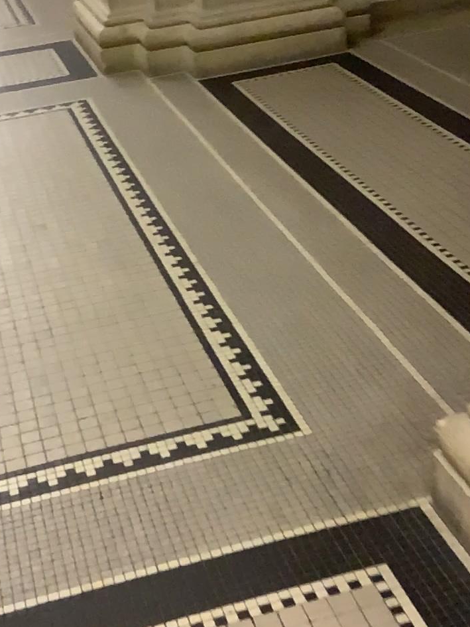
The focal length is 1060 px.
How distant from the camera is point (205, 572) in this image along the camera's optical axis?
192 centimetres

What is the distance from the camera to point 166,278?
117 inches

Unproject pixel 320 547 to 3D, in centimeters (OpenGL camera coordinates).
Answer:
(15, -42, -196)

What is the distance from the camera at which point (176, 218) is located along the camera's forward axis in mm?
3325

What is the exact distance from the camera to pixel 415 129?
383 centimetres

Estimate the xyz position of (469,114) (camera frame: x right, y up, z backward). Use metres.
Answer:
(0.86, 0.73, -3.91)

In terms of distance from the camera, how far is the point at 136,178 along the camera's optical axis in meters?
3.65

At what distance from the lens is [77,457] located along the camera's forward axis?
225 centimetres

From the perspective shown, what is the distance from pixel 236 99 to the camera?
4.35 meters

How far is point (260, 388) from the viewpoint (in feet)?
7.99

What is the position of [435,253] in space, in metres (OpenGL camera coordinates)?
(0.54, 0.16, -2.93)

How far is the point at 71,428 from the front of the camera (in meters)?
2.35
